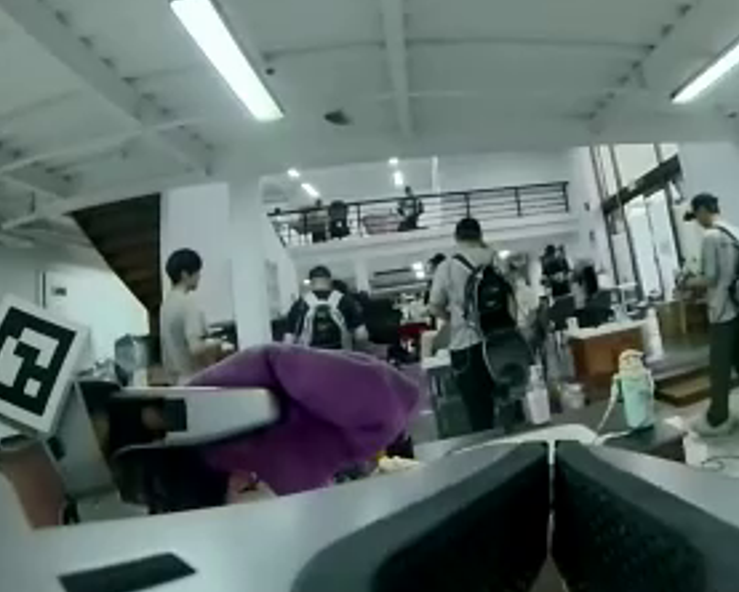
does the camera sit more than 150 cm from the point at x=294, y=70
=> Yep
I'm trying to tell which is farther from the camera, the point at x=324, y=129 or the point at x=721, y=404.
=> Of the point at x=324, y=129 and the point at x=721, y=404, the one with the larger depth is the point at x=324, y=129.
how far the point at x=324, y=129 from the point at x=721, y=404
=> A string stretched from the point at x=324, y=129 to the point at x=721, y=404 would measure 385 cm.
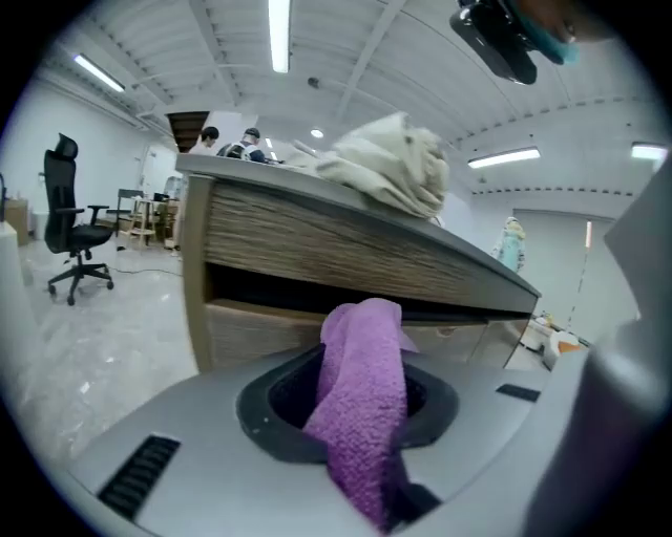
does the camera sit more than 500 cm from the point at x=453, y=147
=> Nope
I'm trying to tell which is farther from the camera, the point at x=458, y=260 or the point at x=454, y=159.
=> Of the point at x=458, y=260 and the point at x=454, y=159, the one with the larger depth is the point at x=454, y=159.
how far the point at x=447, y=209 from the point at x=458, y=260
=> A string stretched from the point at x=447, y=209 to the point at x=458, y=260 would measure 531 cm.
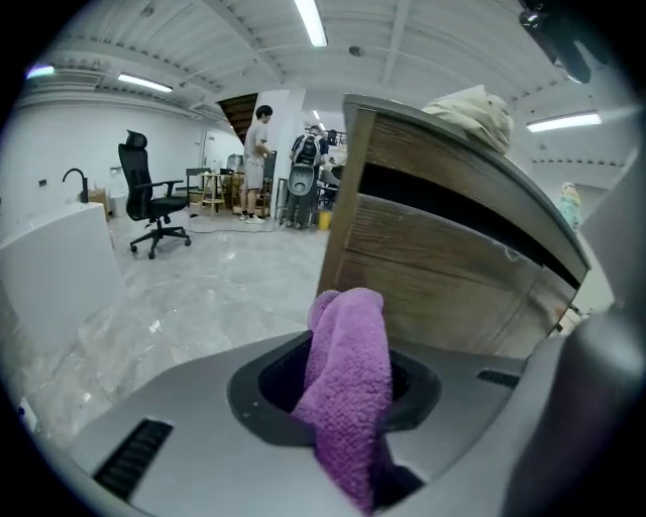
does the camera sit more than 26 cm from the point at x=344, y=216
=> Nope
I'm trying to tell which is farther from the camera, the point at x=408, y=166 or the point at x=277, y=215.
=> Of the point at x=408, y=166 and the point at x=277, y=215, the one with the larger depth is the point at x=277, y=215.
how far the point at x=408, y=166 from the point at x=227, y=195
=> A string stretched from the point at x=408, y=166 to the point at x=227, y=195 would measure 346 cm.
